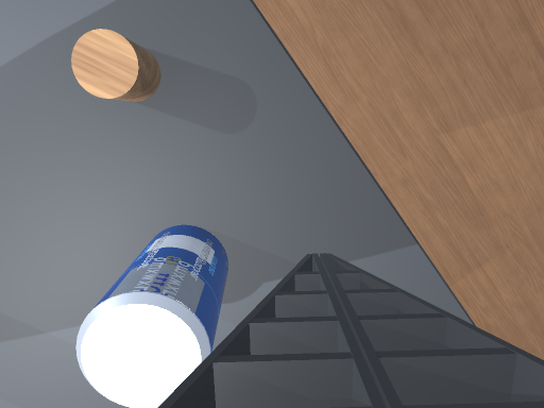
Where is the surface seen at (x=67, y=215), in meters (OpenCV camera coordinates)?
(-0.157, 0.009, 0.293)

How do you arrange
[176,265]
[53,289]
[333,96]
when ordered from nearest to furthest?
[176,265] → [53,289] → [333,96]

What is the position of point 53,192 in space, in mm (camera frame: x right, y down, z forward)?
(-165, -8, 288)

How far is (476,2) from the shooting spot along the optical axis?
40.49 inches

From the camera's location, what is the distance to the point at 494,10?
3.393ft

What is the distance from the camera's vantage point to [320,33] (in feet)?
3.392

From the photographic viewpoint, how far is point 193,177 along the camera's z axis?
0.289 m

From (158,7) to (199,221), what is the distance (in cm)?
15.3

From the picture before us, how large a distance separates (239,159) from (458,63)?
39.88 inches

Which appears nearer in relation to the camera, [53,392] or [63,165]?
[63,165]

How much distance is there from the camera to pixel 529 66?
1071 mm

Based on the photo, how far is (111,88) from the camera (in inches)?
8.80

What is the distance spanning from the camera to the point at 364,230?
30.3 centimetres

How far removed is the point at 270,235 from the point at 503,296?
1227 millimetres

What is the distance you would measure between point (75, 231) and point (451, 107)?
1.077 metres

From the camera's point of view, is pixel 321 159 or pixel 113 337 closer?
pixel 113 337

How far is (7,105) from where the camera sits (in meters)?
0.273
